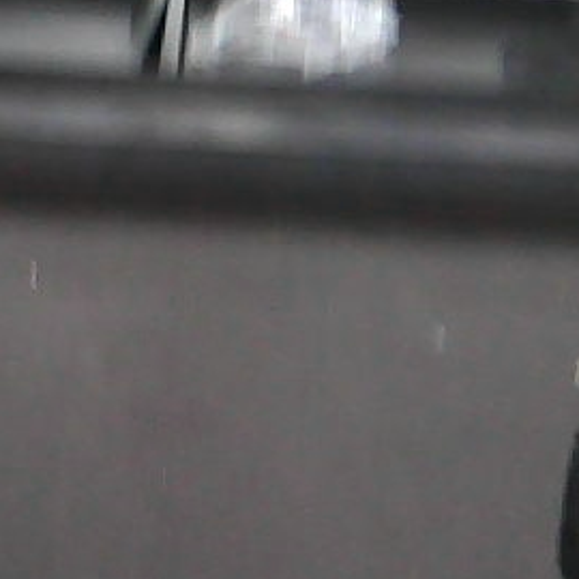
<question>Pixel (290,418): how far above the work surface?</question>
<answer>0.000 m</answer>
